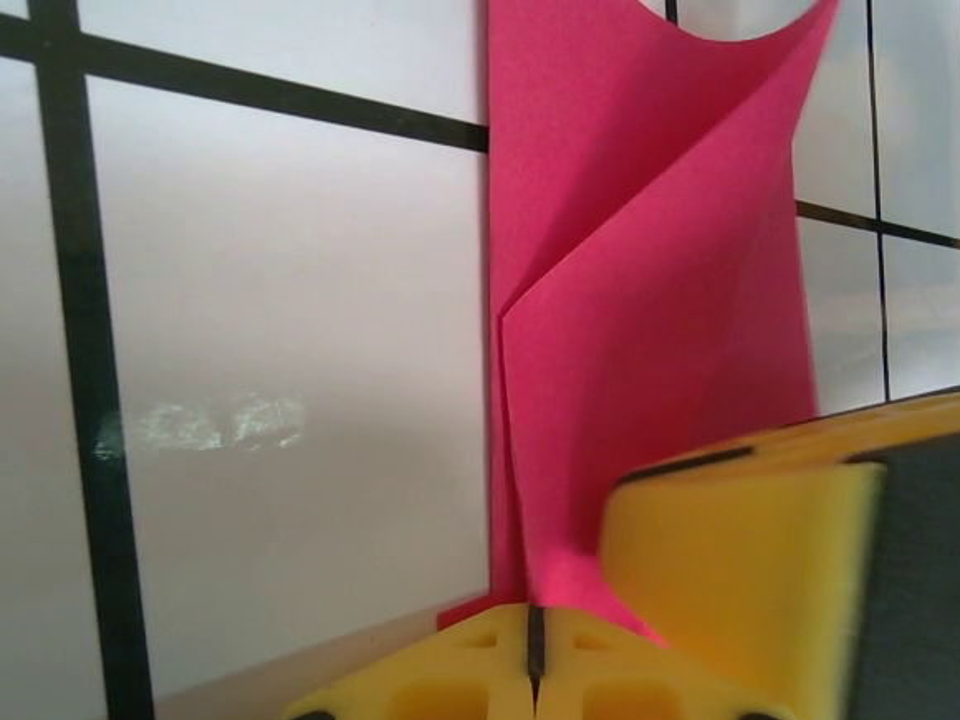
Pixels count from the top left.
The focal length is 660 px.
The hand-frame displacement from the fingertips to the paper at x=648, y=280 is 2cm to the right, 4cm up and 5cm forward.
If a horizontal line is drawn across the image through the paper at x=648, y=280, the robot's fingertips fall below it.
